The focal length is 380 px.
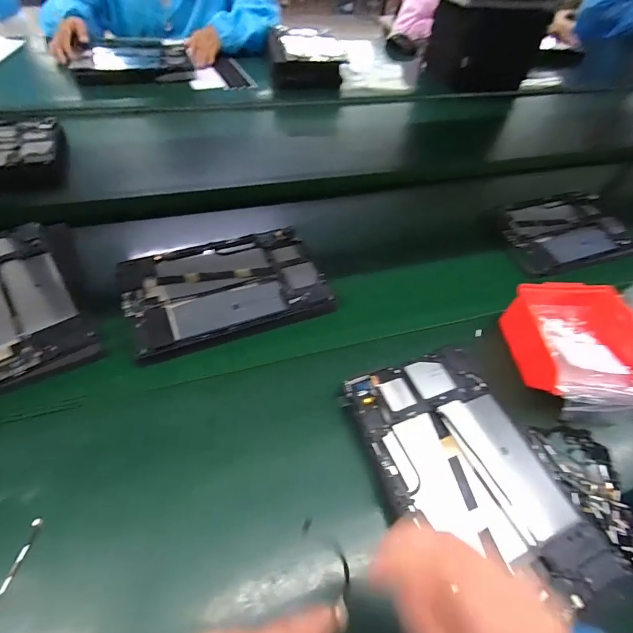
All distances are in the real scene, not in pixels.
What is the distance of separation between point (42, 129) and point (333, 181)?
20.49 inches

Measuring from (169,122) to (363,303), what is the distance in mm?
1018

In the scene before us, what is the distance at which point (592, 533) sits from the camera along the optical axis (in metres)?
0.331

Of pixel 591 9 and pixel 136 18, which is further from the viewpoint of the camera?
pixel 591 9

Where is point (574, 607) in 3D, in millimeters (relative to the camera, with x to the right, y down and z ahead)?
(200, 225, 295)

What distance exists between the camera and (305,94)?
2.955ft

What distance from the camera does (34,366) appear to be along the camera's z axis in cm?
39.0

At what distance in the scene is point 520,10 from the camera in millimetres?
838

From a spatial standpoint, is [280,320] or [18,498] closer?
[18,498]

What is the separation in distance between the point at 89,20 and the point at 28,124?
54.8cm

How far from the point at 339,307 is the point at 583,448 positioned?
309 mm

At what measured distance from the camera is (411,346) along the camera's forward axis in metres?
0.459

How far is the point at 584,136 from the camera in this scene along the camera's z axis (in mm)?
1528

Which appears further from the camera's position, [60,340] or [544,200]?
[544,200]

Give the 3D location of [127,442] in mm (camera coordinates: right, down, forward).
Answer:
(-184, 123, 371)

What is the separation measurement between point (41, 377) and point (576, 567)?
517 millimetres

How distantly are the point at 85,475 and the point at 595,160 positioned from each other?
1225 millimetres

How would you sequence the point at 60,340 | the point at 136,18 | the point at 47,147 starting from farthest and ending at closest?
the point at 136,18 → the point at 47,147 → the point at 60,340

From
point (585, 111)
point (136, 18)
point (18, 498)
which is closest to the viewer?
point (18, 498)

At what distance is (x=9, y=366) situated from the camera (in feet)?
1.262

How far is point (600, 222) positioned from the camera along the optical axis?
63.1 centimetres

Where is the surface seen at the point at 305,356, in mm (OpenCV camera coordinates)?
(-14, 49, 458)

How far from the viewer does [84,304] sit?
1.472 feet
